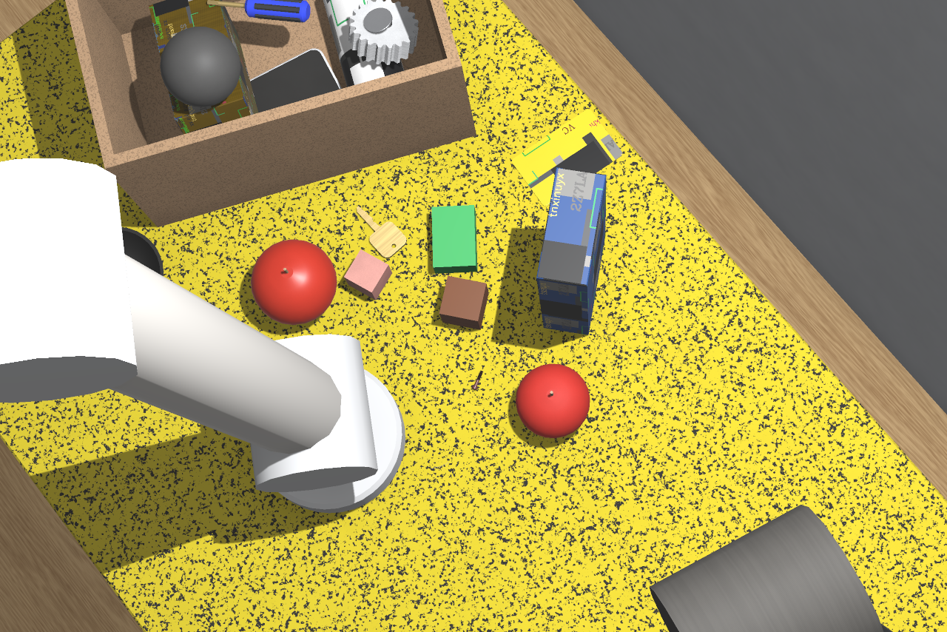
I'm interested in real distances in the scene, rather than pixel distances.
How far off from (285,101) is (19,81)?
25.5cm

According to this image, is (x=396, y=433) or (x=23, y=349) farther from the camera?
(x=396, y=433)

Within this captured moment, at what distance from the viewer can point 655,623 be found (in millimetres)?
1428

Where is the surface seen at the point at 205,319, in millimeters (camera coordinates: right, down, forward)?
(-165, 2, 1048)

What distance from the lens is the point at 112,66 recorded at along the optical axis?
1490mm

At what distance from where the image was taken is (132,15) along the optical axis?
1.552 meters

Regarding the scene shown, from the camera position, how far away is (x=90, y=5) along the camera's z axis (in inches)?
57.74

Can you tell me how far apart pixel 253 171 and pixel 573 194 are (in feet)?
0.994

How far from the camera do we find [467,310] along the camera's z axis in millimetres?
1466

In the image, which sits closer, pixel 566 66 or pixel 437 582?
pixel 437 582

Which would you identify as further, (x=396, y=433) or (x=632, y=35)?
(x=632, y=35)

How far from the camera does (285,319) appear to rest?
4.810ft

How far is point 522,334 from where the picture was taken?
149.3 centimetres

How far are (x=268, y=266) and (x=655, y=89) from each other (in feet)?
3.467

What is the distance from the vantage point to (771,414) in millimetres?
1462

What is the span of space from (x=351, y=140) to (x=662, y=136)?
3.241 ft

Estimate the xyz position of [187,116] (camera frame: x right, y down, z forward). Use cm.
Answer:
(-24.3, -17.0, 144.8)
